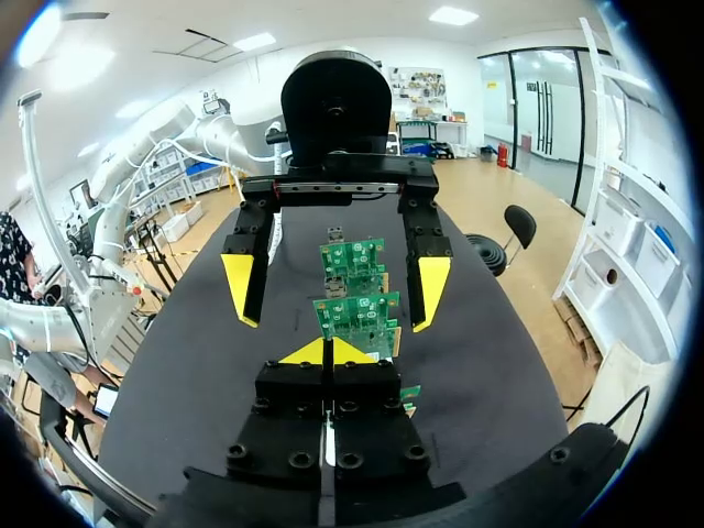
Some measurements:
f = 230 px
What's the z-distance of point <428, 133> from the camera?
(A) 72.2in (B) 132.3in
(B)
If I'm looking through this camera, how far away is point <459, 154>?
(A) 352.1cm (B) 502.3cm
(A)
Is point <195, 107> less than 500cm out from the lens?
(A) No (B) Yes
(B)
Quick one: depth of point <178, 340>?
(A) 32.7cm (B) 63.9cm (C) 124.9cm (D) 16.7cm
(A)
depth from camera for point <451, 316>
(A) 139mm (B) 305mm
(B)
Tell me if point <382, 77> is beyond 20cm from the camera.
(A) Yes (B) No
(B)
